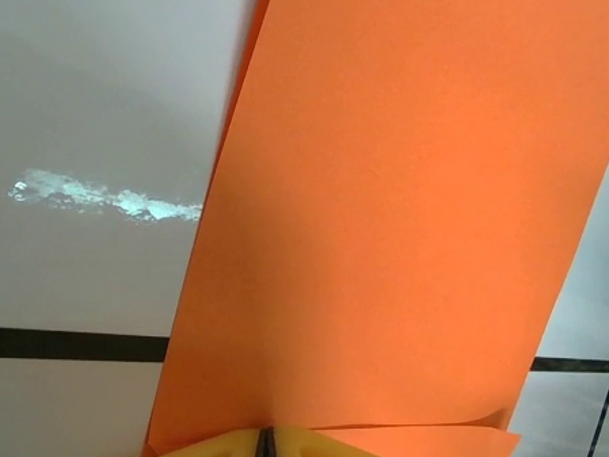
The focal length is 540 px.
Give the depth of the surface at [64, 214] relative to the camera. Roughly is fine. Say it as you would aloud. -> Seven centimetres.
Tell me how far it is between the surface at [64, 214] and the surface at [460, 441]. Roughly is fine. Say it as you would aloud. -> Eleven centimetres.
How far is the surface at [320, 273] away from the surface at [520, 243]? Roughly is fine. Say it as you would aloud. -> Six centimetres.
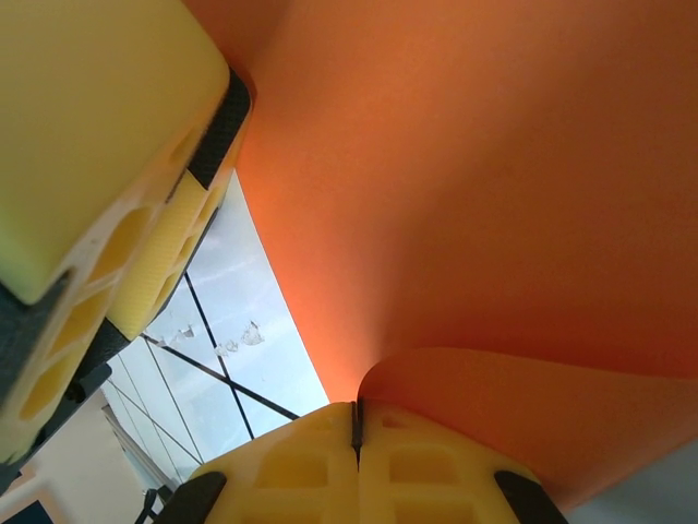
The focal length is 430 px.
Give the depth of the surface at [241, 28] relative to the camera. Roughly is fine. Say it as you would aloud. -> Eight centimetres.
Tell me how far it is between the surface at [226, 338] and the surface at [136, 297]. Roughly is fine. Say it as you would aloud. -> Six centimetres.
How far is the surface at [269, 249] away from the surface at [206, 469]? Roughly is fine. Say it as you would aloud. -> Six centimetres.
